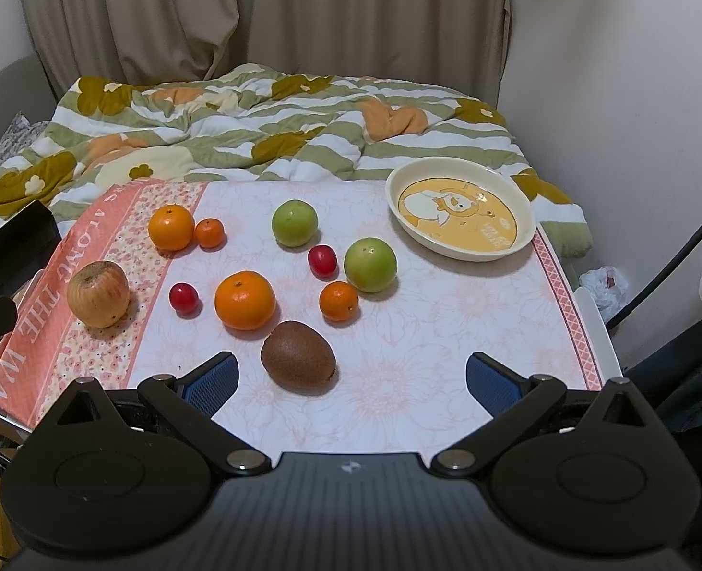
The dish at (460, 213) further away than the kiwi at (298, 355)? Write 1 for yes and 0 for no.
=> 1
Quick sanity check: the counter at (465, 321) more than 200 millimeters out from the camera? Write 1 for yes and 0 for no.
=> 1
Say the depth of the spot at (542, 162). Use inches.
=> 41.7 inches.
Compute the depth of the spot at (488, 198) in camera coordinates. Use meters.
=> 0.480 meters.
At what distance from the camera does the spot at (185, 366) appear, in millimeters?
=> 307 millimeters.
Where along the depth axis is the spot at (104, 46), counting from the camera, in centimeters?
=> 102.2 centimeters.
